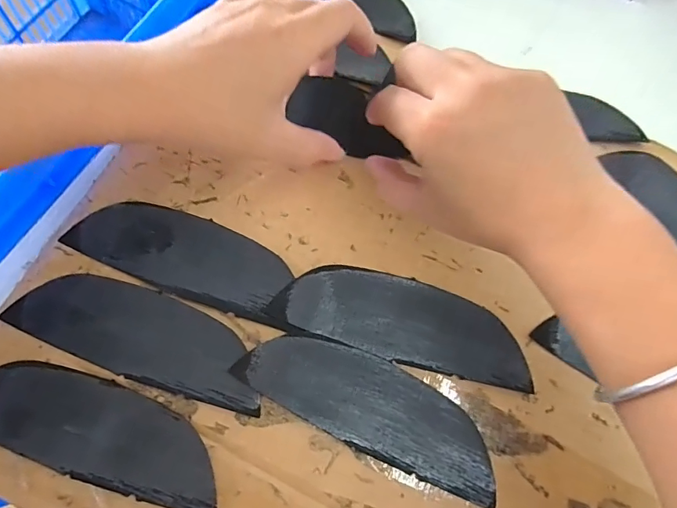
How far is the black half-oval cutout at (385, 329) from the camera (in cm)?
25.1
